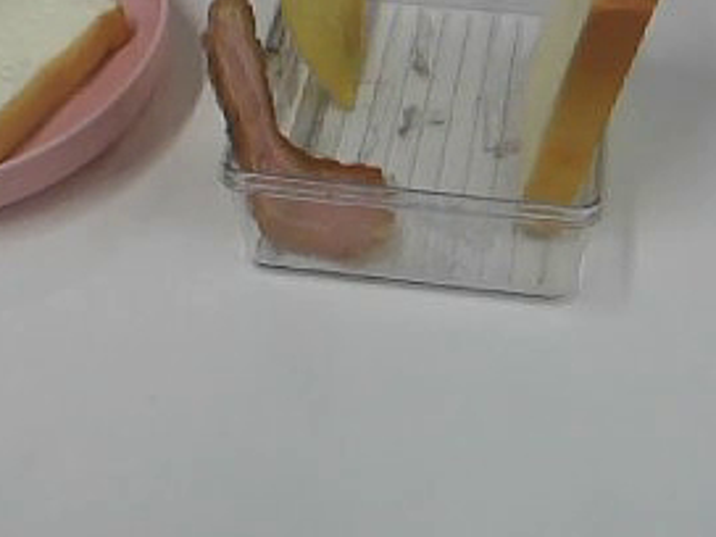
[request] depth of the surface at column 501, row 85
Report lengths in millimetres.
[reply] 563 mm
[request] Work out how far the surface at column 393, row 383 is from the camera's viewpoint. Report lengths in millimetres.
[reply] 452 mm
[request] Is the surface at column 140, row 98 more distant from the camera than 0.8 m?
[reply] no
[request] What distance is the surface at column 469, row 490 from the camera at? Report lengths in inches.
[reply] 16.5 in
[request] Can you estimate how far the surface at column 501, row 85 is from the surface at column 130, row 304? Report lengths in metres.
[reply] 0.190 m
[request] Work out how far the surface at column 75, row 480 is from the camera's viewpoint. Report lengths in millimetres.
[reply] 425 mm
